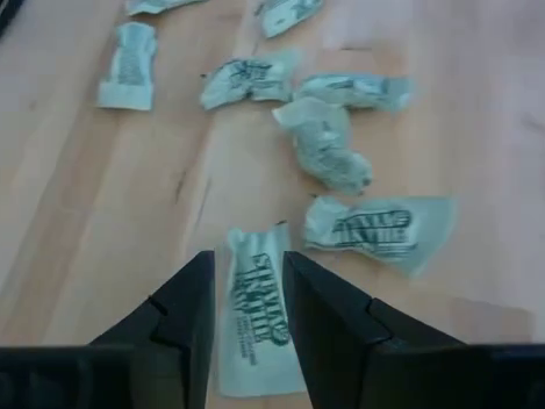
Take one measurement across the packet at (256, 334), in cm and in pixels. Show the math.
Actual size ≈ 5.8 cm
Edges: (245, 233), (263, 394)
Size in the image = √((263 − 245)² + (394 − 233)²) = 162 px
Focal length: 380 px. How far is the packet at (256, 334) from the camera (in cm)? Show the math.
Distance = focal length × actual size / size in the image = 380 × 5.8 / 162 = 13.6 cm
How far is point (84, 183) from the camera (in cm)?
17.3
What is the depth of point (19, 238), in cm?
16.3
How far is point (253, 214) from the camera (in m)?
0.16
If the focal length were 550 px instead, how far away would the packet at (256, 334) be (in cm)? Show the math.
Distance = focal length × actual size / size in the image = 550 × 5.8 / 162 = 19.7 cm
